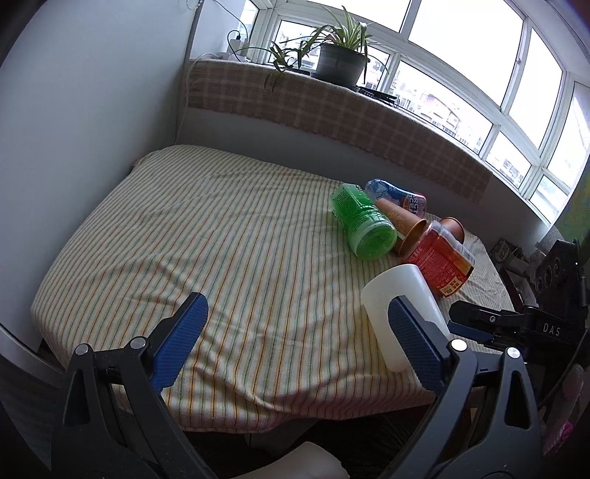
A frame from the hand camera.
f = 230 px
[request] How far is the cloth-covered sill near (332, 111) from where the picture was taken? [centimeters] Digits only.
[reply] 47.3
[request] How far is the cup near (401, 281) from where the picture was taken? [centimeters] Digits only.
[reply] 20.2
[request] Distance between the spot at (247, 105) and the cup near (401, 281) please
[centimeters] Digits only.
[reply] 49.6
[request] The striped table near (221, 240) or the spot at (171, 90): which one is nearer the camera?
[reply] striped table near (221, 240)
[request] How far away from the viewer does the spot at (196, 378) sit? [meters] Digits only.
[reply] 0.143
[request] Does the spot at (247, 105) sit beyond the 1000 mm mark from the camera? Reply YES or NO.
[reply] NO
